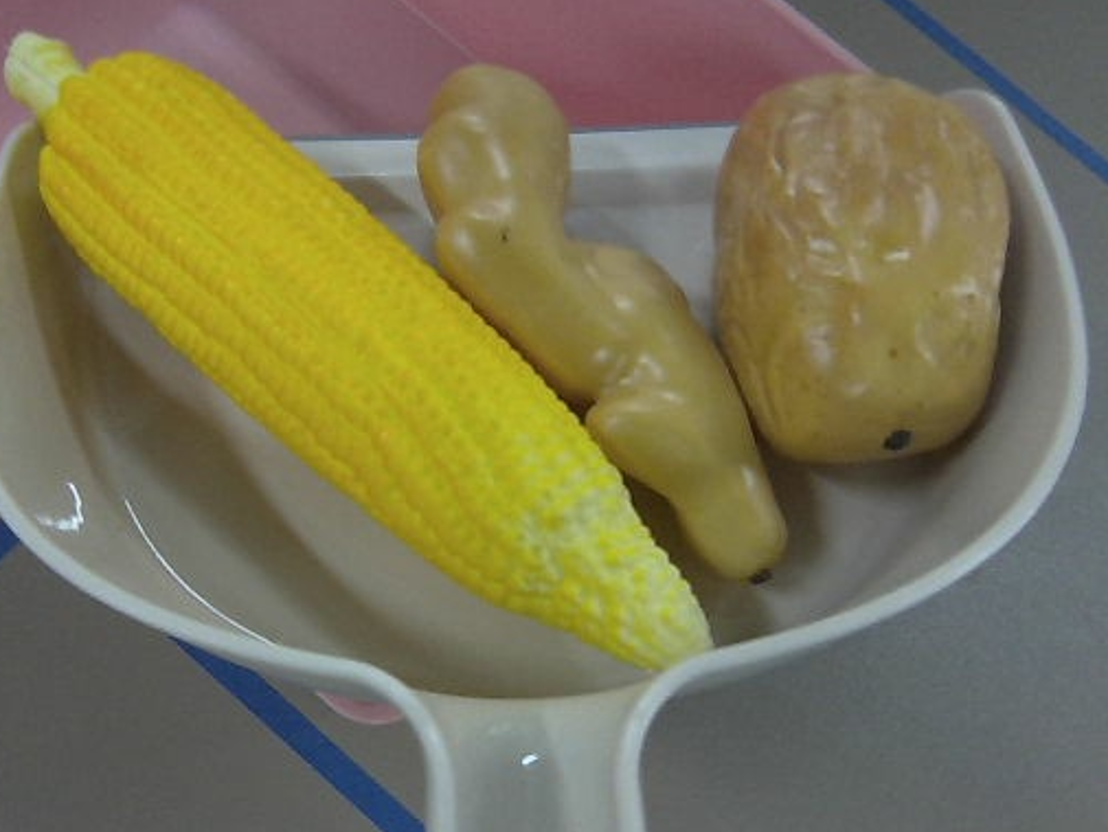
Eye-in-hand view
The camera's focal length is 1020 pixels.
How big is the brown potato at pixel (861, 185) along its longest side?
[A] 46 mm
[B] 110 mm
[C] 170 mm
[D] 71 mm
D
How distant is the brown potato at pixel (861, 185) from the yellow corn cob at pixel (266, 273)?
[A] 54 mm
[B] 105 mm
B
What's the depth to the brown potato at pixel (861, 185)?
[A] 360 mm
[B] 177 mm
B
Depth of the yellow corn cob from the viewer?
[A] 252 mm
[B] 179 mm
B
